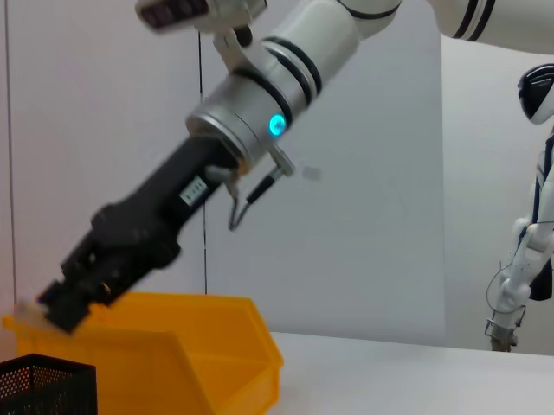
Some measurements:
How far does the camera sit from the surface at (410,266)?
I'd estimate 0.807 m.
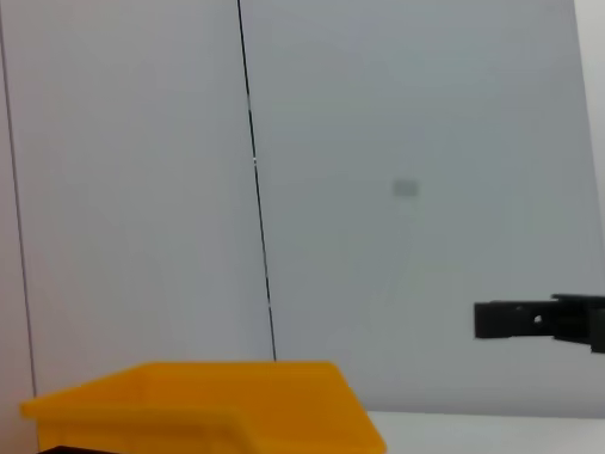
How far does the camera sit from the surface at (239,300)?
I'd estimate 0.887 m.
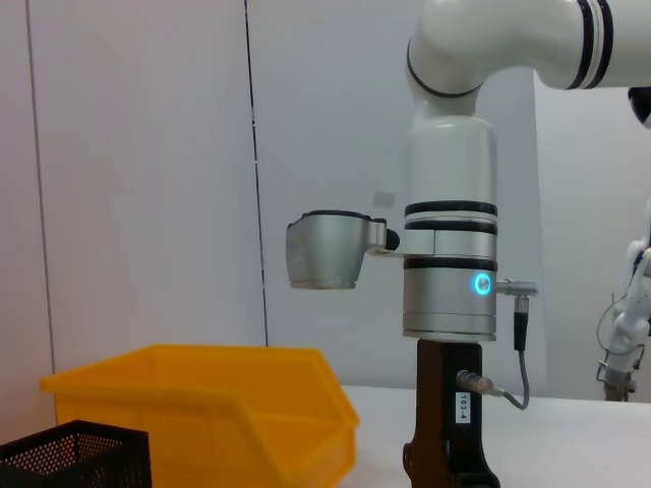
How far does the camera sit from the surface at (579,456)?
I'd estimate 0.564 m.
